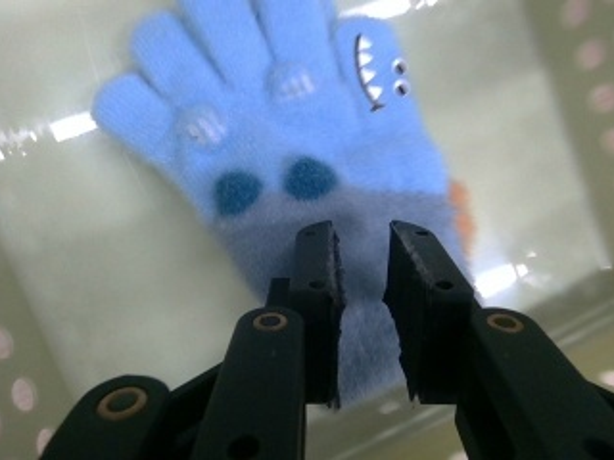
Find the distance between pixel [142, 23] and the camera.

0.124 m.

I want to know how far pixel [384, 161] is from the camera.

0.102 m.

How long would a straight line from pixel [334, 165] to pixel [384, 161] be?

0.013 m.

whats closer to the camera pixel [142, 441] or pixel [400, 165]

Pixel [142, 441].

what is distance of pixel [334, 165] to the camera

0.099 m.

How far away from the viewer does pixel [415, 37] sit?

0.146 m.

